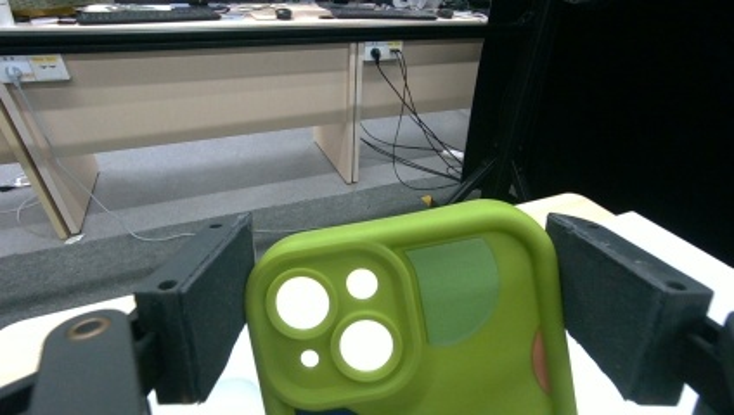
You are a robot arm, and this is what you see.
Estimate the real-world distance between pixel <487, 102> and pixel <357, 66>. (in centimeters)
Straight-line distance, pixel <487, 102> to pixel <357, 66>: 55.4 centimeters.
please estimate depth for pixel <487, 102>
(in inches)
The camera sees pixel <487, 102> at a depth of 53.6 inches.
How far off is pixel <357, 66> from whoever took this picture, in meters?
The depth of pixel <357, 66> is 1.557 meters.
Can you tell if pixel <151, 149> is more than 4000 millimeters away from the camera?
Nope
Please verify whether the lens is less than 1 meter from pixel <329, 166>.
Nope
